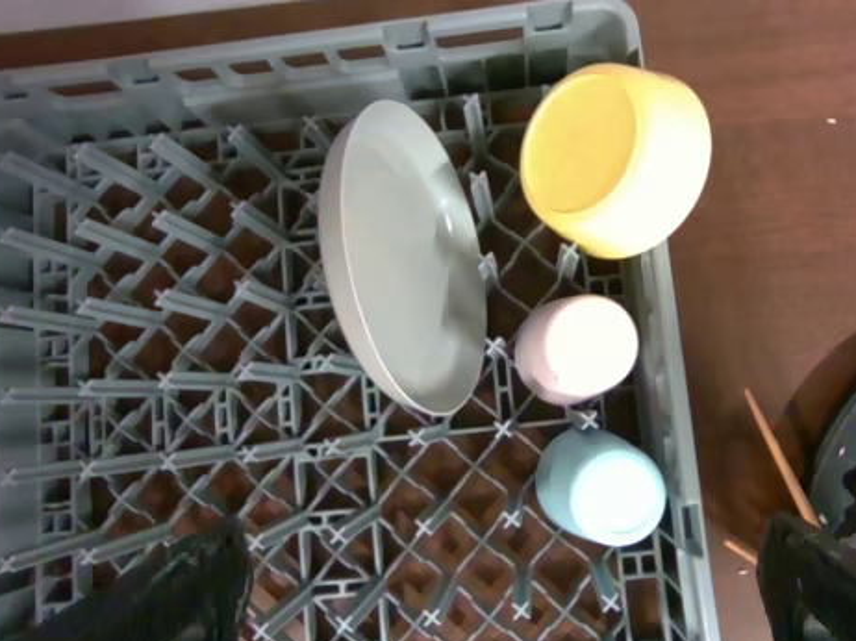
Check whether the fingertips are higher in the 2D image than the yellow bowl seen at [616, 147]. No.
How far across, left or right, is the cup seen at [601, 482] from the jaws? 5.3cm right.
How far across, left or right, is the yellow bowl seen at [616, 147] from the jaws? 5.9cm right.
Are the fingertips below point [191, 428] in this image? Yes.
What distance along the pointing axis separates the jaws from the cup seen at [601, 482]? 20.3cm.
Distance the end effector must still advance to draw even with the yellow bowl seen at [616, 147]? 27.3cm.
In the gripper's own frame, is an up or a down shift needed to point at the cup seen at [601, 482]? Down.
